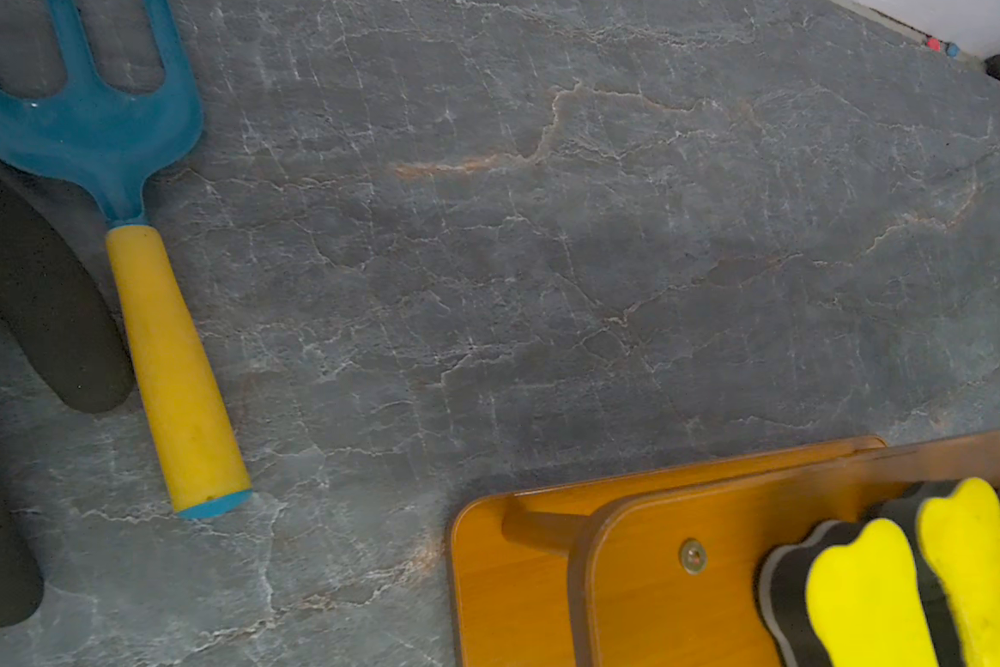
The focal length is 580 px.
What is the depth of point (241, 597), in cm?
22.3
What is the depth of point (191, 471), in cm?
20.1
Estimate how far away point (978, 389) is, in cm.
45.0
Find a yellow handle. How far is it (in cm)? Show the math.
Pixel: (197, 451)
Edge pixels: (125, 226), (218, 513)
Size in the image = sqrt((218 - 125)^2 + (513 - 226)^2) = 302 px
True size: about 10.2 cm
Depth = focal length * true size / size in the image = 580 * 10.2 / 302 = 19.6 cm
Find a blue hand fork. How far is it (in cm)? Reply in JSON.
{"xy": [94, 136], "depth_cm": 21.3}
